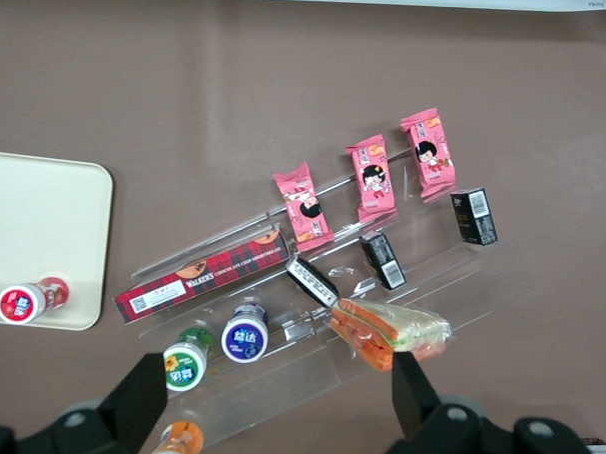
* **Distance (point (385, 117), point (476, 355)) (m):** 0.432
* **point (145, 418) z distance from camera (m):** 0.123
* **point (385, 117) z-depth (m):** 0.630
